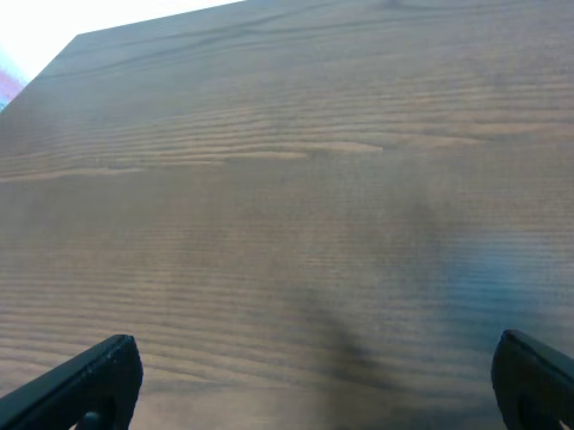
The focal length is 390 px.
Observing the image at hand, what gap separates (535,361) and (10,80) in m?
0.982

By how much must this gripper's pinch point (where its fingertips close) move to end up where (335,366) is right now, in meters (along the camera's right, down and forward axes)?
(0.022, 0.048, 0.113)

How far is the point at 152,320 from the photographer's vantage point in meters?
0.260

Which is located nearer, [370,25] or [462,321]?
[462,321]

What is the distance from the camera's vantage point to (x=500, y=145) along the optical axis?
27.1cm

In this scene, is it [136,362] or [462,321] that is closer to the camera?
[136,362]

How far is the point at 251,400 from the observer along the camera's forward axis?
0.687 ft

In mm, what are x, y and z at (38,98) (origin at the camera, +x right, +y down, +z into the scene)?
(-334, -158, 540)

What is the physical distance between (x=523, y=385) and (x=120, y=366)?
0.089 meters

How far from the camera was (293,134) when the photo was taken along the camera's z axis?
0.342m

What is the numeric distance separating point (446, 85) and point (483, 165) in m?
0.101

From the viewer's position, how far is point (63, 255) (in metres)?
0.325

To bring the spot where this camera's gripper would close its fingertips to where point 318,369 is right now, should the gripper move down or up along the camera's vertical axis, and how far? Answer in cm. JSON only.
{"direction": "down", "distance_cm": 5.0}

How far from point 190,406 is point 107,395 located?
0.145m

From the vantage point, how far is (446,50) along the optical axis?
36.0 cm

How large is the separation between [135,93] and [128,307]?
297 mm

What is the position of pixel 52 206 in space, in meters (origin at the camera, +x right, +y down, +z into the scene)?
(-0.218, -0.008, 0.372)

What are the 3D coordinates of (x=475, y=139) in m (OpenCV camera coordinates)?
(0.141, -0.057, 0.281)

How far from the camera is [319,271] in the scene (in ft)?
0.812

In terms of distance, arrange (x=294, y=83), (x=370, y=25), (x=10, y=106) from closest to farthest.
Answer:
(x=294, y=83) → (x=370, y=25) → (x=10, y=106)

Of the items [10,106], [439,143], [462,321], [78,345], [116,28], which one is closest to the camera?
[462,321]

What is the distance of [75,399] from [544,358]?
93mm

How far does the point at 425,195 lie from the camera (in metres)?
0.262

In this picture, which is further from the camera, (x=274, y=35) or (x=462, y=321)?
(x=274, y=35)

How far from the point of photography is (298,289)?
0.244 m

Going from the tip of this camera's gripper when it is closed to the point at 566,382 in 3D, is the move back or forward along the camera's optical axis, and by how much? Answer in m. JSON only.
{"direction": "back", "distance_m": 0.031}

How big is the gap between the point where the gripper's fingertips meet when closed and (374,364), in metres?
0.124
